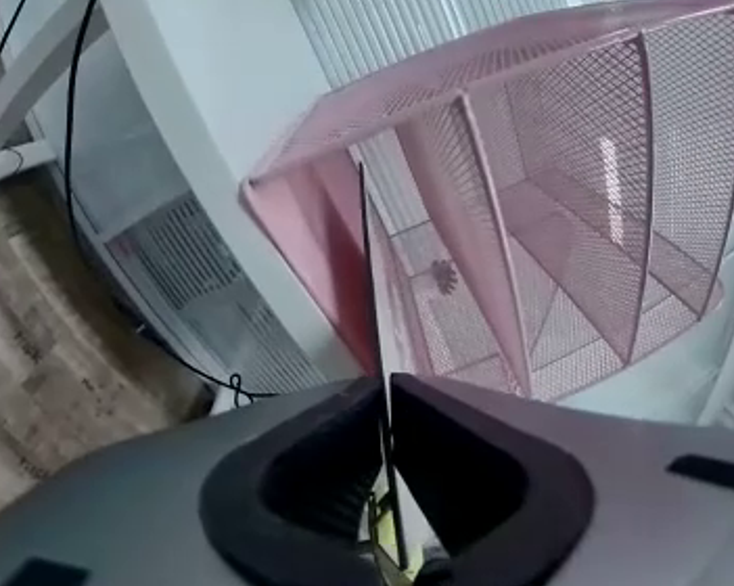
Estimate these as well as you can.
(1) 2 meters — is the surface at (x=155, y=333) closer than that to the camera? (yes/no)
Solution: yes
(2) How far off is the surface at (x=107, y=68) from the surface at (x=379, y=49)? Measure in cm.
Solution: 64.2 centimeters
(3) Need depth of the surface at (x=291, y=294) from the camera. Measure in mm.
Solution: 126 millimeters
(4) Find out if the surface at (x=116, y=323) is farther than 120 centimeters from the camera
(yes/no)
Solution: no
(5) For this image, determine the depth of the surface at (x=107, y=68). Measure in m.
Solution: 0.488 meters
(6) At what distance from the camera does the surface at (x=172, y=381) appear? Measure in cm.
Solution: 87.4 centimeters
